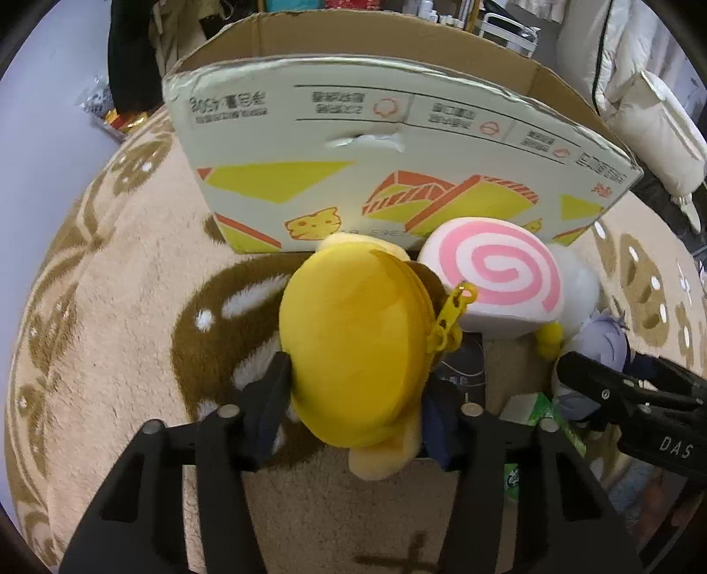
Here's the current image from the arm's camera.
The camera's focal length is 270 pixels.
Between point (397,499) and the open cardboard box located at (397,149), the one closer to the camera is the open cardboard box located at (397,149).
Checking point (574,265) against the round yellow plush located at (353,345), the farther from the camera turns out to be point (574,265).
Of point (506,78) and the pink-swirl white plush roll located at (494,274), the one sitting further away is point (506,78).
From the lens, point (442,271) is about 11.1 cm away.
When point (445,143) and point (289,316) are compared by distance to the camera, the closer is point (445,143).
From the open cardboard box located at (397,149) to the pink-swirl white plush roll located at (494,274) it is 6.7 cm.
